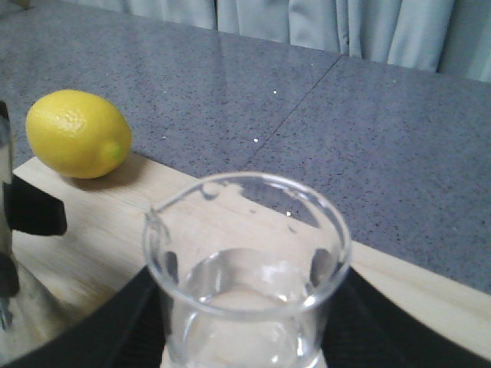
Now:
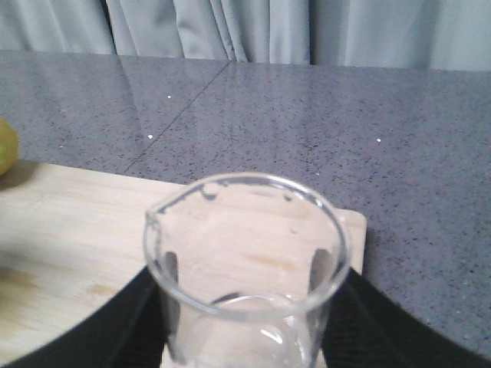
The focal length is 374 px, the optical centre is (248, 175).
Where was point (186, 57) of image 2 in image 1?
[292, 43]
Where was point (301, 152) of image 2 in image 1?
[432, 192]
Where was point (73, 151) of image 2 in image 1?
[176, 145]
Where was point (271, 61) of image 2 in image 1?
[390, 62]
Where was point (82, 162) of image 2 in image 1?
[186, 160]
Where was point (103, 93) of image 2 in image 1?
[204, 77]
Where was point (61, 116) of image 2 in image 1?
[163, 99]
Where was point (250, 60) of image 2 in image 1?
[365, 57]
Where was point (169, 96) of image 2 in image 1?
[274, 92]
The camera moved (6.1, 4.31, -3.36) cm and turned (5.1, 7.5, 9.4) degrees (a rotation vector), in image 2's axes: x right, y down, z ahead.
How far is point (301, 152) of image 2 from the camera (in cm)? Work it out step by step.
In image 1: (432, 192)
Lens distortion: small
With the camera's turn undone = (432, 192) rotated by (-5.1, -7.5, -9.4) degrees = (378, 199)
Shift in x = 378 − 301 = 77 px
Pixels from centre = 378 − 248 = 130 px
Depth = (focal length × move right − pixels from centre × move ahead) / shift = (374 × 6.1 − 130 × (-3.36)) / 77 = (2281.4 − (-436.8)) / 77 = 2718.2 / 77 = 35.3 cm
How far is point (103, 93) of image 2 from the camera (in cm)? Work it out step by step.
In image 1: (204, 77)
Lens distortion: small
With the camera's turn undone = (204, 77) rotated by (-5.1, -7.5, -9.4) degrees = (142, 122)
Shift in x = 142 − 103 = 39 px
Pixels from centre = 142 − 248 = -106 px
Depth = (focal length × move right − pixels from centre × move ahead) / shift = (374 × 6.1 − (-106) × (-3.36)) / 39 = (2281.4 − 356.16) / 39 = 1925.24 / 39 = 49.4 cm
